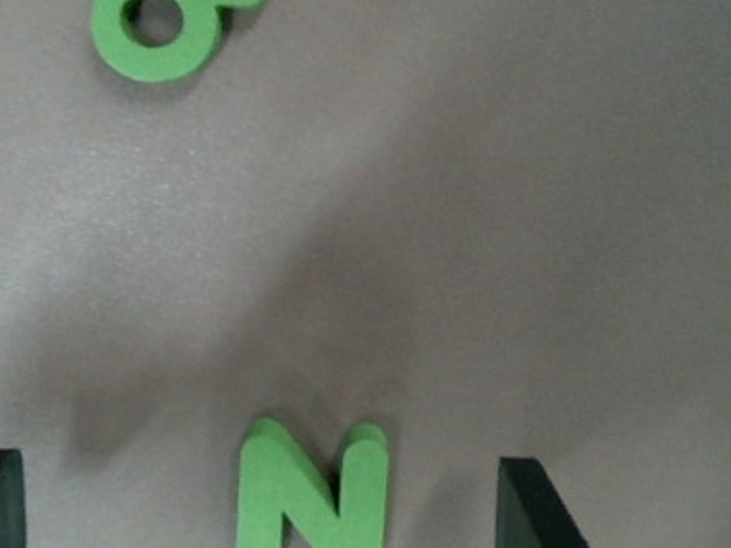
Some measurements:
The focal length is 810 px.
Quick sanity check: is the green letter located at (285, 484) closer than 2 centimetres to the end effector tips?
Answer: Yes
